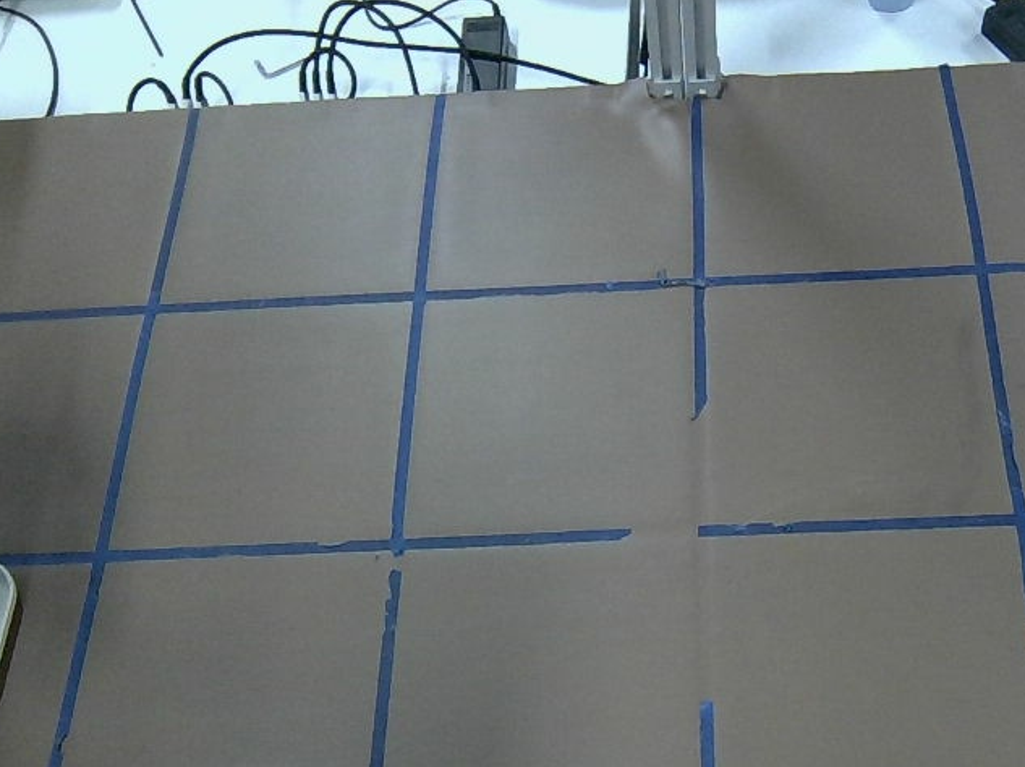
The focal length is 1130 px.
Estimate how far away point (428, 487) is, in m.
0.913
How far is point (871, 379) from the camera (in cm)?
93.5
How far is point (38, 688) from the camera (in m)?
0.864
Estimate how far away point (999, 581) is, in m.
0.857
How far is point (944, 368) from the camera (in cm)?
93.5
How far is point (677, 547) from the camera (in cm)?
87.8
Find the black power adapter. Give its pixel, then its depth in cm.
(1012, 26), 116.8 cm
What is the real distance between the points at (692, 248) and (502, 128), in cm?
23.3
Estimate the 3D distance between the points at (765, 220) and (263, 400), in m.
0.462
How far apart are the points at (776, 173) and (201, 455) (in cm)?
56.2
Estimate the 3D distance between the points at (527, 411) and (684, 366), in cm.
13.6
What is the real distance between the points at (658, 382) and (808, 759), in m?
0.339
